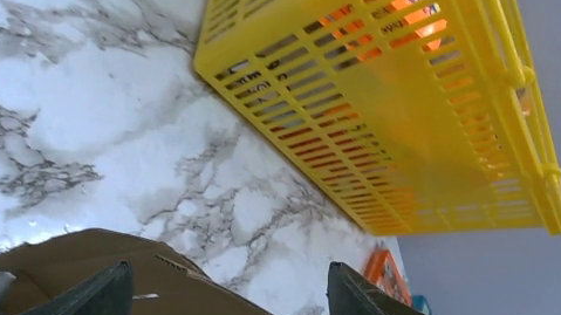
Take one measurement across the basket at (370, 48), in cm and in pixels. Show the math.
True span: about 26.1 cm
Edges: (207, 81), (535, 81)
Span in pixels = 535 - 207 = 328 px
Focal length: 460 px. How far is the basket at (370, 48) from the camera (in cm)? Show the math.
Depth = focal length * true span / span in pixels = 460 * 26.1 / 328 = 36.6 cm
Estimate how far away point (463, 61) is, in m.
0.333
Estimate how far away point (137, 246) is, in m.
0.184
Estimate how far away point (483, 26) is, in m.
0.296
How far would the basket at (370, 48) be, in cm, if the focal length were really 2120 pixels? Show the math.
Depth = focal length * true span / span in pixels = 2120 * 26.1 / 328 = 168.7 cm
